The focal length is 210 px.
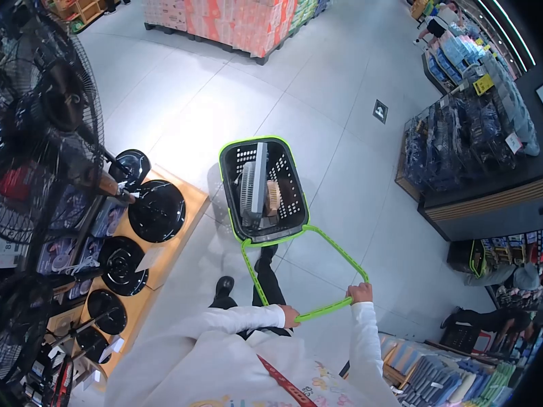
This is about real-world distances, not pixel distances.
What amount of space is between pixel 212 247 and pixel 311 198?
29.37 inches

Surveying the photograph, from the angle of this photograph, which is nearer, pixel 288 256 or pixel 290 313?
pixel 290 313

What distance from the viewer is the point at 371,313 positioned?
501 mm

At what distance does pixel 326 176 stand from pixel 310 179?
0.134m

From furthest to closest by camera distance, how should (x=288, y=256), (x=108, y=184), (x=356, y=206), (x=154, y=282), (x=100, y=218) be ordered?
(x=356, y=206), (x=288, y=256), (x=154, y=282), (x=100, y=218), (x=108, y=184)

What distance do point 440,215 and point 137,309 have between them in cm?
257.0

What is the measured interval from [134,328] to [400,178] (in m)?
2.345

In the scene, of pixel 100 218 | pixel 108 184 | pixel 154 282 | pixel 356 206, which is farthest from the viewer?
pixel 356 206

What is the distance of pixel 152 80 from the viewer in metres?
1.331

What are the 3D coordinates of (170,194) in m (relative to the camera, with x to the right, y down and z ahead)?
(-0.600, -0.053, 1.141)

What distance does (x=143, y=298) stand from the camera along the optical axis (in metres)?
0.950

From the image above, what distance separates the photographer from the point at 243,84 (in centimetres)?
150.4

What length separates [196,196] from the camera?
3.613ft

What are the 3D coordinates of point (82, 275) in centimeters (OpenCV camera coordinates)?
(-77.3, 30.5, 55.7)

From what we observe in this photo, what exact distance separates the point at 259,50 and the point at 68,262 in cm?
198.4

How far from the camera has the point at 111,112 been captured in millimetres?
1219

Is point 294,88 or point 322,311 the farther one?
point 294,88

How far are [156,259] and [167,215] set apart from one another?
273 mm

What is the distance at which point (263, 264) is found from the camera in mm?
1249

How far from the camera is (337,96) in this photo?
171.2 centimetres

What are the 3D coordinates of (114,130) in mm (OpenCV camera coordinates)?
(-1210, -575, 1215)

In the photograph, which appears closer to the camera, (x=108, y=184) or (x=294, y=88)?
(x=108, y=184)

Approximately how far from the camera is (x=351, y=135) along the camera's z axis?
1650 mm
